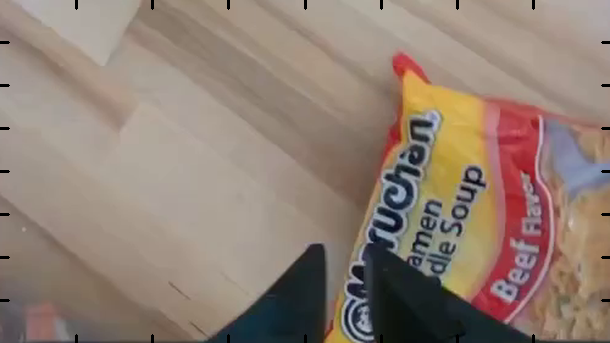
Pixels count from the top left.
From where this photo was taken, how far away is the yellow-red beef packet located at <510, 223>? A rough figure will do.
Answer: About 14 cm from the camera.
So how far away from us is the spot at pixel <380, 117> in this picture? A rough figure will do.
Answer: About 19 cm.
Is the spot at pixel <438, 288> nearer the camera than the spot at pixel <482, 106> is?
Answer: yes
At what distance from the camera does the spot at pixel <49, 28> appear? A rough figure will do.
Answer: That's 21 cm.
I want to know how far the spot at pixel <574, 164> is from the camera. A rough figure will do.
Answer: That's 14 cm.
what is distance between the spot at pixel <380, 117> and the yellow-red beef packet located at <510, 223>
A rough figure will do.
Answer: Looks like 7 cm.
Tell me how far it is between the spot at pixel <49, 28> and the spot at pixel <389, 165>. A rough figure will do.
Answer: It comes to 19 cm.
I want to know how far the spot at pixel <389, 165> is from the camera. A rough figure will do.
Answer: It's about 15 cm away.
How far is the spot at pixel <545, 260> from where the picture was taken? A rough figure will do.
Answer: The camera is 14 cm from the spot at pixel <545, 260>.
